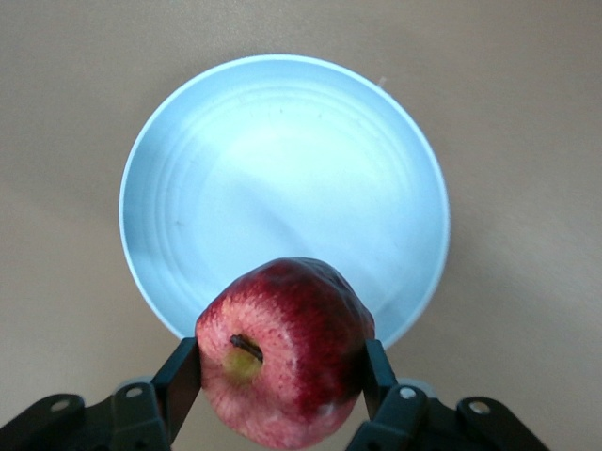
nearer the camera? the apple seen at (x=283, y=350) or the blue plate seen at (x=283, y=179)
the apple
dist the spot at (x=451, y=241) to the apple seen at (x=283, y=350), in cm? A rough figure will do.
16 centimeters
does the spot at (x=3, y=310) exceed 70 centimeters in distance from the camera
nope
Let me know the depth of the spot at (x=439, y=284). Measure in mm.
246 millimeters
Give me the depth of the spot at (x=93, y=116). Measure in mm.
240 millimeters
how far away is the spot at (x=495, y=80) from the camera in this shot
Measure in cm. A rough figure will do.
21 centimeters
